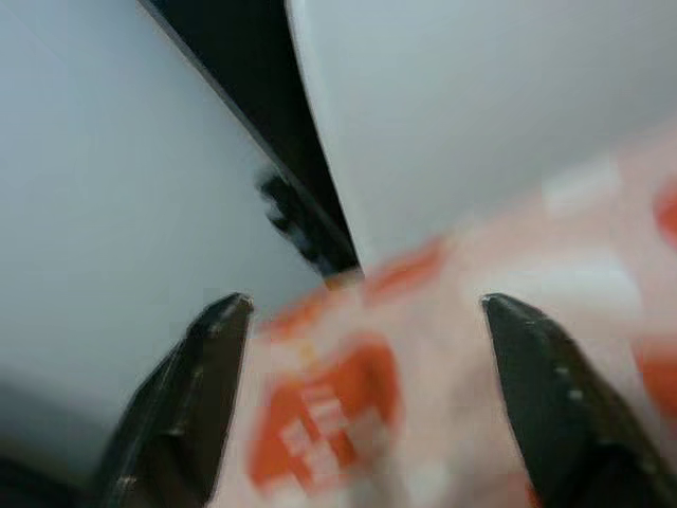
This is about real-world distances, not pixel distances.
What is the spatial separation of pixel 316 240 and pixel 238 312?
17.99 inches

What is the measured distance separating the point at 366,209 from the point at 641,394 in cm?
31.4

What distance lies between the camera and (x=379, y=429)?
0.142 meters

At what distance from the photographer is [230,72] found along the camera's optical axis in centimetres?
40.2

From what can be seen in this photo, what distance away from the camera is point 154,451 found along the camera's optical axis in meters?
0.066

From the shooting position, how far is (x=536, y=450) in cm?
8.3

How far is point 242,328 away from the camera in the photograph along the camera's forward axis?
10.6cm

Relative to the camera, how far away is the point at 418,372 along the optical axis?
14.3 cm

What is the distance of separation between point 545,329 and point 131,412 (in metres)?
0.077

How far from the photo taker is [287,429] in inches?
6.49

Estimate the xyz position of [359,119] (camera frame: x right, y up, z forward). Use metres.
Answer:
(0.015, 0.117, 0.380)

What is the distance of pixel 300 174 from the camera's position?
0.452m

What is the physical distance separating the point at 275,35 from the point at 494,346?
0.381m

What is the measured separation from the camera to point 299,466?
6.07 inches

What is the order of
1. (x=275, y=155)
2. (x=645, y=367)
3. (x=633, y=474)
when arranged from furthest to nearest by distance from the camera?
(x=275, y=155) > (x=645, y=367) > (x=633, y=474)

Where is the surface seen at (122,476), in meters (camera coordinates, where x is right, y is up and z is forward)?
(-0.031, -0.032, 0.061)

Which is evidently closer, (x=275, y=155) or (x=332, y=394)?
(x=332, y=394)

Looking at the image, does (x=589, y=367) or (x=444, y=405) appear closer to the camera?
(x=589, y=367)

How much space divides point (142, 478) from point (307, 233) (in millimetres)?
496

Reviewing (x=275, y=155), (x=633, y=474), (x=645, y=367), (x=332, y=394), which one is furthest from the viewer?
(x=275, y=155)

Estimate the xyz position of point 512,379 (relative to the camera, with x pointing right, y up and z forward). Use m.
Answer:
(0.038, -0.028, 0.095)

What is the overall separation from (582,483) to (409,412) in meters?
0.070

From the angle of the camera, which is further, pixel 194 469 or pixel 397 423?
pixel 397 423
